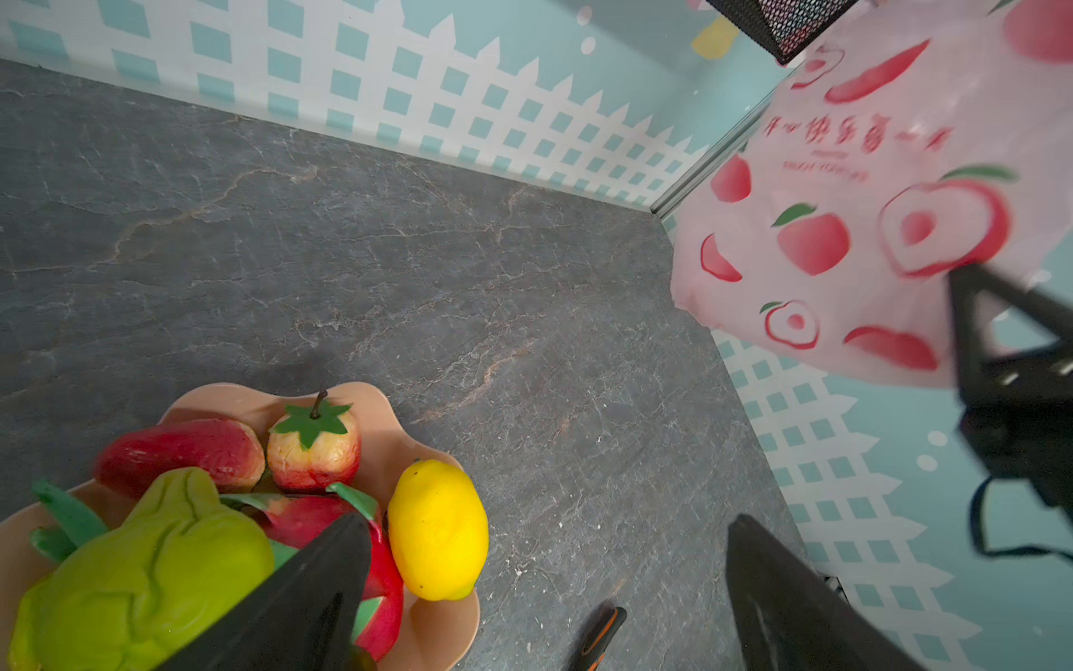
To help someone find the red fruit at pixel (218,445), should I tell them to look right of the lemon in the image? No
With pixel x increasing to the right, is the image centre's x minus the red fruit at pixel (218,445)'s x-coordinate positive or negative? Positive
